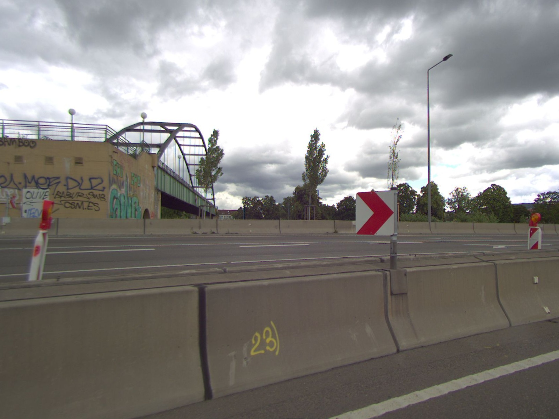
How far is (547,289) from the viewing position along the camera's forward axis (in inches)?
201

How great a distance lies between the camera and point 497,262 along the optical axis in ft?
15.3

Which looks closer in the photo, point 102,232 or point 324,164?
point 102,232

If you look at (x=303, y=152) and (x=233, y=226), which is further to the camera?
(x=303, y=152)

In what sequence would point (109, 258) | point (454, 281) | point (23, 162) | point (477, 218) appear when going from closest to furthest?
point (454, 281)
point (109, 258)
point (23, 162)
point (477, 218)

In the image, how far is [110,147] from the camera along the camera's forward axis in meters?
18.6

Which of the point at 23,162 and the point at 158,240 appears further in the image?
the point at 23,162

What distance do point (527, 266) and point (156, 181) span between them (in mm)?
30023

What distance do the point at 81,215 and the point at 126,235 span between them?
3.84 metres

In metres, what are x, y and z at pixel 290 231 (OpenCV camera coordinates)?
(0.64, 1.19, 19.15)

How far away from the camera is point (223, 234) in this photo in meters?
17.1

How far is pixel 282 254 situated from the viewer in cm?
1057

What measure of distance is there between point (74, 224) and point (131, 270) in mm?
10150

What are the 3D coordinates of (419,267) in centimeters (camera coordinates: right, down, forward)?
(167, 66, 400)

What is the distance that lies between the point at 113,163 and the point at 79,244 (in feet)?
26.4

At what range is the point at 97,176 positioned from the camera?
17.9 metres

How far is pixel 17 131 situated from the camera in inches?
692

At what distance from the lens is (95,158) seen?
17.9 m

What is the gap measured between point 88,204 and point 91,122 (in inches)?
158

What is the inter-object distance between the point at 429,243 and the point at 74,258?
13.0 m

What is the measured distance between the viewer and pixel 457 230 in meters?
22.5

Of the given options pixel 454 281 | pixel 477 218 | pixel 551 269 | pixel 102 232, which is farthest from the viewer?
pixel 477 218

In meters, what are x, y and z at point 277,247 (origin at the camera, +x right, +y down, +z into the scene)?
(-0.06, 1.31, 12.46)
